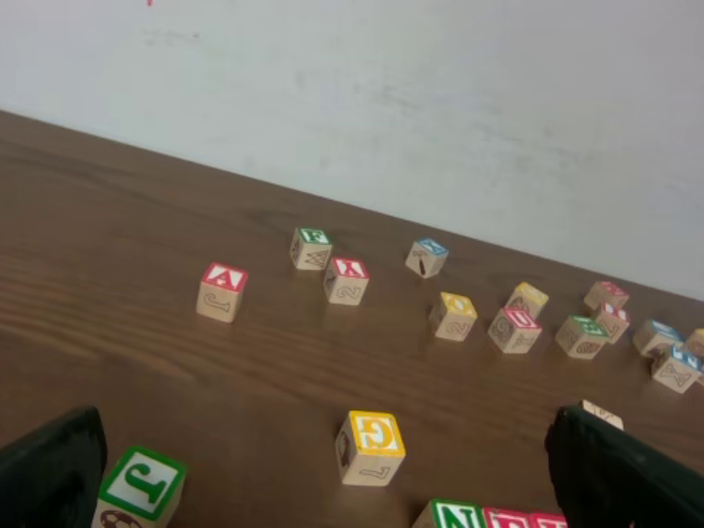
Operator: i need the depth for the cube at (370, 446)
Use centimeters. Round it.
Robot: 27 centimeters
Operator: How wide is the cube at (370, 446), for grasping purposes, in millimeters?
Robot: 41 millimeters
